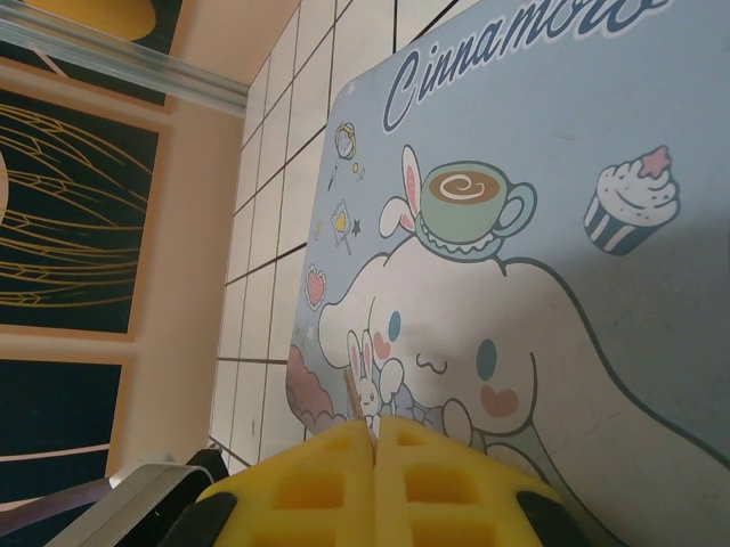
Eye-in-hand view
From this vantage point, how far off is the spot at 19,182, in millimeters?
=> Estimated at 589 millimeters.
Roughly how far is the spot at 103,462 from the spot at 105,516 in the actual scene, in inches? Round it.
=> 23 inches
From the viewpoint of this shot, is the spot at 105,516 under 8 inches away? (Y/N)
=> Y
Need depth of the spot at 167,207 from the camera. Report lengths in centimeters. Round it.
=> 67 centimeters or so.
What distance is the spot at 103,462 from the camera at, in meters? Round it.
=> Around 0.59 meters.
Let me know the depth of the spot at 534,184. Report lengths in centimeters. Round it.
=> That's 8 centimeters.
